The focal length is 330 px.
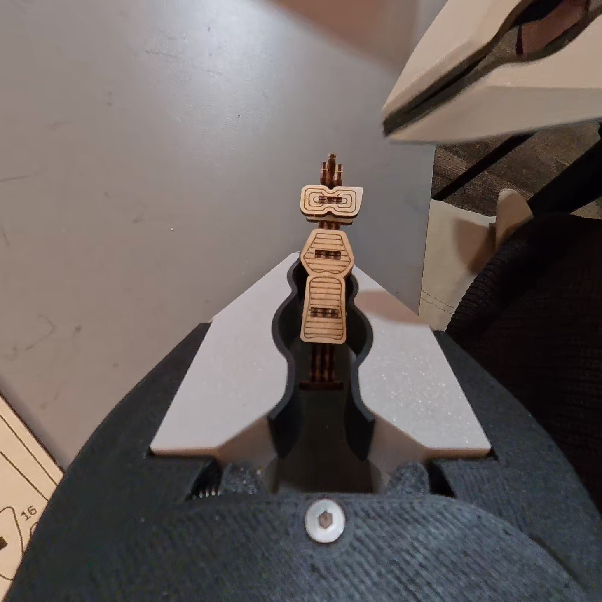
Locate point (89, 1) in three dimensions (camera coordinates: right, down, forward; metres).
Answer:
(-0.092, -0.132, 0.153)

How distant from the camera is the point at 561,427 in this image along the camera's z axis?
0.523 ft

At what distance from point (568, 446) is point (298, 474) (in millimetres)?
135

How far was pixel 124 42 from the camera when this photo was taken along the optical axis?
0.154 metres

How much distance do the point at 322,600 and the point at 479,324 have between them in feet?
0.717

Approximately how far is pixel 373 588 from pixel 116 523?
0.041 m

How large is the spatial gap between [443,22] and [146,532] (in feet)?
0.384

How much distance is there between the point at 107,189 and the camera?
5.49 inches

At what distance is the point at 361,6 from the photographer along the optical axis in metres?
0.204

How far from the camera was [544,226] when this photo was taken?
0.260m

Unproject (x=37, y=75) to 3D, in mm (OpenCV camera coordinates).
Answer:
(-103, -90, 141)

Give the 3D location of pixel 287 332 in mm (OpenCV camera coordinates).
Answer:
(-3, 9, 95)

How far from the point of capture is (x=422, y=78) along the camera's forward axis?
0.253ft

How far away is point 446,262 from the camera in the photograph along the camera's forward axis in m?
0.278

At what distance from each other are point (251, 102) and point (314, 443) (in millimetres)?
164

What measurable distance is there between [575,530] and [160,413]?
0.078 meters

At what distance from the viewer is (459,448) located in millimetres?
62

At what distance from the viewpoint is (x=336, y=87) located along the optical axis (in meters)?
0.185
